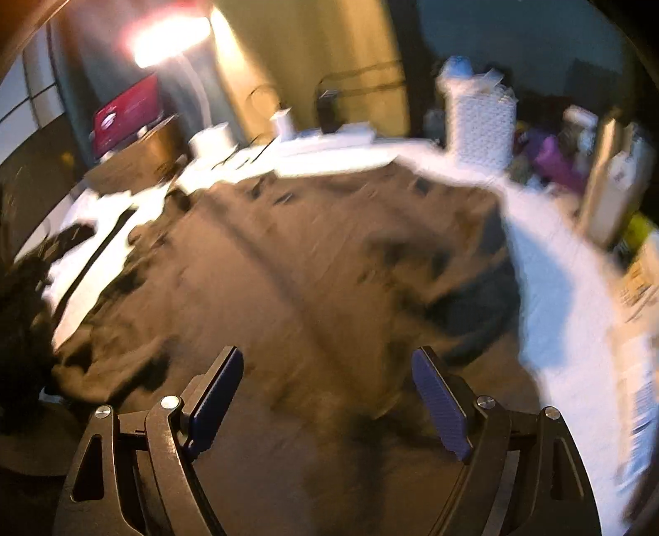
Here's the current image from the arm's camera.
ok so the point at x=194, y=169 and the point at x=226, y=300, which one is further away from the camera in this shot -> The point at x=194, y=169.
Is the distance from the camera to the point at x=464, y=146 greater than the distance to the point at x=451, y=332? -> Yes.
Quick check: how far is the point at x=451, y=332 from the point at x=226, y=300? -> Approx. 0.189 m.
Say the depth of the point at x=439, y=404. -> Approx. 0.075 m.
